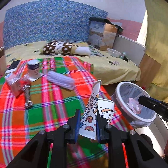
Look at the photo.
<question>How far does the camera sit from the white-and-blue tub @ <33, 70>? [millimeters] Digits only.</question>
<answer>240</answer>
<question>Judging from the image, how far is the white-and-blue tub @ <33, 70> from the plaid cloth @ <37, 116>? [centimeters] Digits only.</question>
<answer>16.4</answer>
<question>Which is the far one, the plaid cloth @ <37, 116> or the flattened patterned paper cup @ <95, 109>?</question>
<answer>plaid cloth</answer>
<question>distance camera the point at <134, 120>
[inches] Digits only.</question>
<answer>8.5</answer>
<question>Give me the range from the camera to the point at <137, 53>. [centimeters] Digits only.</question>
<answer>92.5</answer>
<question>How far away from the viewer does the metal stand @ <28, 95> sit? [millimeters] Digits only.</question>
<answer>192</answer>
